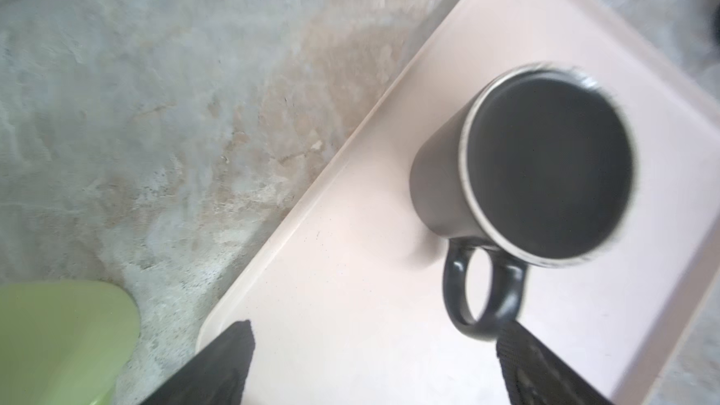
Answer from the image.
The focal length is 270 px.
**Question:** Does moving the pink tray located at (335, 291) to where the mug located at (524, 170) is mean moving it farther from the camera or closer to the camera?
**Answer:** Closer

**Question:** Look at the pink tray located at (335, 291): is the mug located at (524, 170) to its left or its right in the photo?
**Answer:** Right

**Question:** If the pink tray located at (335, 291) is your reference, is the mug located at (524, 170) up or down in this image?
**Answer:** Up

